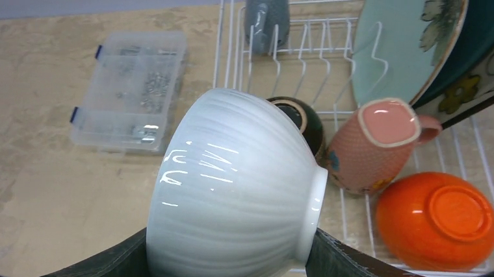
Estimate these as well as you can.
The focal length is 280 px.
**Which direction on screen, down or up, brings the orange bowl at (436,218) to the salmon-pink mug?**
up

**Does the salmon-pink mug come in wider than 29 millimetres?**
Yes.

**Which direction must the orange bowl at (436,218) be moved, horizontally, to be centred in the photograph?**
left

